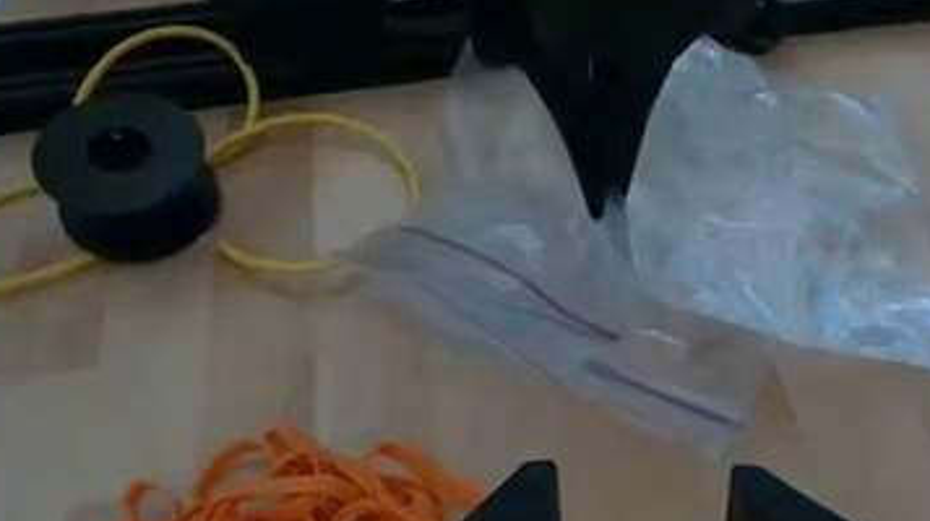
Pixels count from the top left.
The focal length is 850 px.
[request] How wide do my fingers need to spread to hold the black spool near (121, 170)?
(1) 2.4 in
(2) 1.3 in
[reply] 1
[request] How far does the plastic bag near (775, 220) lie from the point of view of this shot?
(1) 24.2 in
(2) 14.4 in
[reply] 2
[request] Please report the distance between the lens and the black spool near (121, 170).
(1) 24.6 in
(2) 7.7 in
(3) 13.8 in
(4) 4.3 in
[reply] 3
